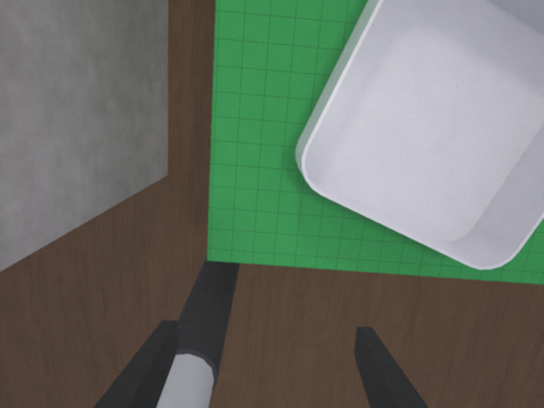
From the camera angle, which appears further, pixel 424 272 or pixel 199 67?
pixel 199 67

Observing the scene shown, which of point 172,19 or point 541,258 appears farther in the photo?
point 172,19

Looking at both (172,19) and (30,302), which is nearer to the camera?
(172,19)

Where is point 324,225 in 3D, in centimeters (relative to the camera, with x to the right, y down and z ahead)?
(7.0, 2.9, 44.2)

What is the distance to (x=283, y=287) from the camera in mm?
1177

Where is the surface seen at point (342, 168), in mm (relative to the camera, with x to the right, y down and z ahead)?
(89, -45, 419)

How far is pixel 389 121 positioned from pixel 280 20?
175 mm

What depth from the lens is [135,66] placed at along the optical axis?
2.471ft

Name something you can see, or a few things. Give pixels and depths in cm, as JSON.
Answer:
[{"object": "bin", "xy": [437, 125], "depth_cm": 40.7}]

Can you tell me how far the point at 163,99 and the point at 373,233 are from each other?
77.5 centimetres

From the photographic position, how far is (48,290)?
1.171 metres

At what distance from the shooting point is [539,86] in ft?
1.299

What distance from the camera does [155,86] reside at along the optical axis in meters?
0.890

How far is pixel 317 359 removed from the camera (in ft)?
4.123

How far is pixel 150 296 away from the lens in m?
1.181

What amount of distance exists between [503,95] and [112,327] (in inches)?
52.11

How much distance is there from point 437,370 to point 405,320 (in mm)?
266

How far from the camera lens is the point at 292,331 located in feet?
4.013
